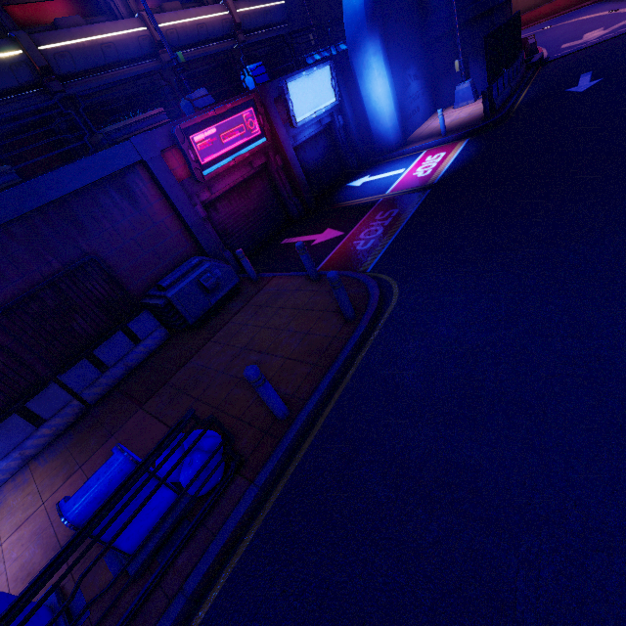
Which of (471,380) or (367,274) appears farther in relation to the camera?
(367,274)

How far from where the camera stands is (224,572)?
144 inches

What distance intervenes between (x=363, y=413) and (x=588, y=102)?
44.5 feet

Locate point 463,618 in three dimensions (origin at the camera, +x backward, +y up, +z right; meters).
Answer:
(-2.61, -2.55, 1.25)

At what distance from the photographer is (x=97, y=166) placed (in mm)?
7746

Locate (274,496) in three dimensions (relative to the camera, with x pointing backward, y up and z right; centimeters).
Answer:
(-413, -242, -51)

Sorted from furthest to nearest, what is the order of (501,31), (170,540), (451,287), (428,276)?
(501,31) → (428,276) → (451,287) → (170,540)

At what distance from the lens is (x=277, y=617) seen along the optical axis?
10.2 feet

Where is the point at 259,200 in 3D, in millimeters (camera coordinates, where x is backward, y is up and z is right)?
(-12617, 4554, -2149)

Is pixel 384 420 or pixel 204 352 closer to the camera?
pixel 384 420

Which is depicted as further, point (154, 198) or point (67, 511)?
point (154, 198)

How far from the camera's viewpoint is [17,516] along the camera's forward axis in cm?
559

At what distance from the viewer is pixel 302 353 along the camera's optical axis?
233 inches

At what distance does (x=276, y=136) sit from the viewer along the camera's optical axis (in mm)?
12062

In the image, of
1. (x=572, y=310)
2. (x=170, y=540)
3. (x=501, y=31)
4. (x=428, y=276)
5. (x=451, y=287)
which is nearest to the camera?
(x=170, y=540)

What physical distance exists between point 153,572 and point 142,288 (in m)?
7.10

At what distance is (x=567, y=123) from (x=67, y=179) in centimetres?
1430

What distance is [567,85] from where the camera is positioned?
42.7 feet

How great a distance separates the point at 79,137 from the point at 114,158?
264 inches

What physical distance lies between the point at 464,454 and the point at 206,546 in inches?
128

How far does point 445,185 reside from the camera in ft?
32.8

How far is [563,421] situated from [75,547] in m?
5.17

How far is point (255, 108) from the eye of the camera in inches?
428
